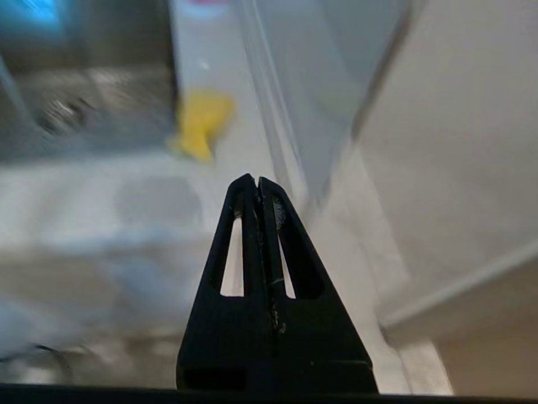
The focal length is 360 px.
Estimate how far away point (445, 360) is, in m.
1.00
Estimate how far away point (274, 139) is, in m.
0.43
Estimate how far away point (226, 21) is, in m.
0.57
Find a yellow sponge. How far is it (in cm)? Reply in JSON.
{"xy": [206, 105], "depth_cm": 46.8}
